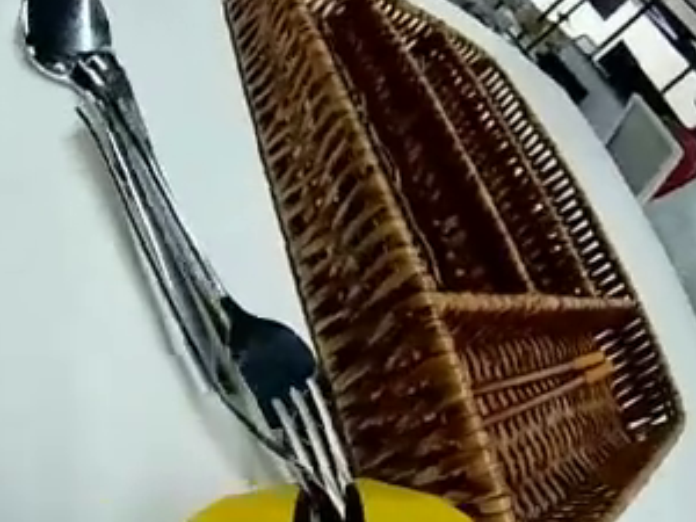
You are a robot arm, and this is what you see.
The picture puts the point at column 42, row 61 at a depth of 157 mm.
The camera sees the fork at column 302, row 409 at a depth of 147 mm.
Between the point at column 490, row 42 and the point at column 597, row 63, the nearer to the camera turns out to be the point at column 490, row 42.
The real-world distance between the fork at column 302, row 409 and the point at column 388, row 520 is approximately 61 mm.
